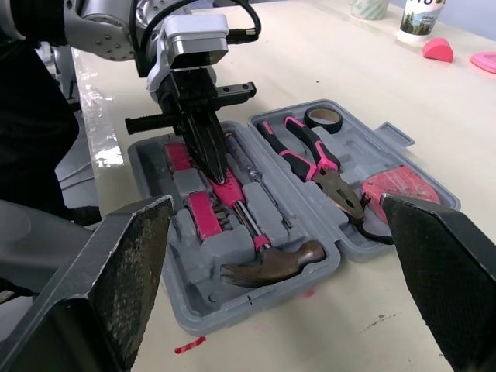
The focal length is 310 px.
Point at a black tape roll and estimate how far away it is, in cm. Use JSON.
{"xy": [326, 118], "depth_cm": 34.6}
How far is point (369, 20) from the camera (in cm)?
66.9
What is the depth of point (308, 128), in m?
0.324
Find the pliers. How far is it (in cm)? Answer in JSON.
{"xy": [324, 173], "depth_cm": 28.1}
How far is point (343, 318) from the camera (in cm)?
20.1
